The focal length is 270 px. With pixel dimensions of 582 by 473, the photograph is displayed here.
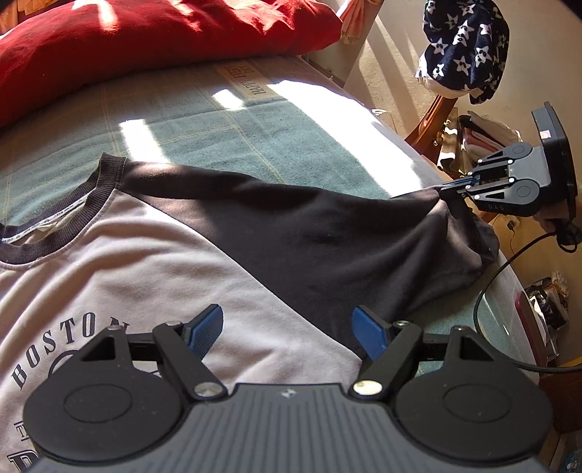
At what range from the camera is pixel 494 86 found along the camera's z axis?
601mm

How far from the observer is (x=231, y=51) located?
16.40 inches

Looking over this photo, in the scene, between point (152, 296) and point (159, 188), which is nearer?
point (152, 296)

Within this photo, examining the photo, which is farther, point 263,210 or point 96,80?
point 96,80

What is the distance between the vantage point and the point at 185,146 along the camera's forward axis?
0.287 metres

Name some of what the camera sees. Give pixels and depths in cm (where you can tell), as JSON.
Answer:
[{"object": "wooden chair", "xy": [429, 124], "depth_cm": 74.6}, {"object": "star-patterned dark garment", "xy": [466, 47], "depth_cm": 46.8}, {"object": "green blanket", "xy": [204, 131], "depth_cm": 31.0}, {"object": "red pillow", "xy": [146, 40], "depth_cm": 29.7}, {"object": "dark sleeve", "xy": [346, 233], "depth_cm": 27.3}, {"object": "black cable", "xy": [477, 308]}]

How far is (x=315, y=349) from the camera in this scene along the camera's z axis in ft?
0.633

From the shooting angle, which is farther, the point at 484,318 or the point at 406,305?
the point at 484,318

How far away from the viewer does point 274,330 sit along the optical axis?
0.195 meters

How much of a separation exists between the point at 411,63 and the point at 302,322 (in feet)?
4.941

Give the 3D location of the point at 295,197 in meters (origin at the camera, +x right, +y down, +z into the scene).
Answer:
(0.007, -0.051, 0.279)

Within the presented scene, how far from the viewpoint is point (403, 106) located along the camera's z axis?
127.2 cm

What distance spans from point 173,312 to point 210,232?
0.079 m

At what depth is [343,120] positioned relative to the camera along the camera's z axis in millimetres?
413

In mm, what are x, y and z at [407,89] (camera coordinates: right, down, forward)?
(648, -852, 1198)

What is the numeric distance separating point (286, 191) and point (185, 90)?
0.847ft

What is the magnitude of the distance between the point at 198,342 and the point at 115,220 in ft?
0.529

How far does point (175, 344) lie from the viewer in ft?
0.257
